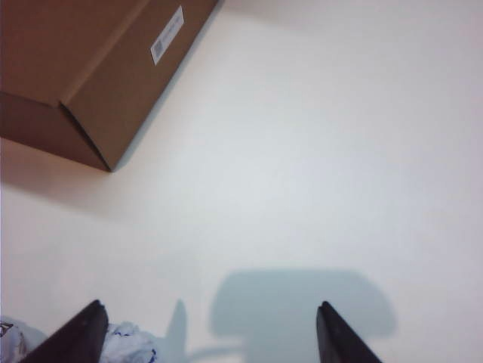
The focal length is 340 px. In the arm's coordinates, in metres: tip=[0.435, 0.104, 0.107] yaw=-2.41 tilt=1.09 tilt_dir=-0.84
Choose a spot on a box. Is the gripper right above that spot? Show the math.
Box: pixel (87, 66)
Spot straight below the gripper: (226, 343)
Gap right in the picture: about -0.067 m
Gap up in the picture: about 0.110 m
Picture right, in the arm's axes = (cos(yaw), sin(yaw)) = (cos(-2.41), sin(-2.41)) = (-0.744, -0.668)
Picture up, in the arm's axes = (-sin(yaw), cos(yaw)) = (0.668, -0.744)
Move = gap right * picture right + gap up * picture up = -0.067 * (-0.744, -0.668) + 0.110 * (0.668, -0.744) = (0.123, -0.037) m
Target = tip + move = (0.435, 0.104) + (0.123, -0.037) = (0.558, 0.067) m
Length of the move = sqrt(0.123^2 + (-0.037)^2) = 0.128 m
Lined up (within 0.02 m)? 0.128 >= 0.02, so no
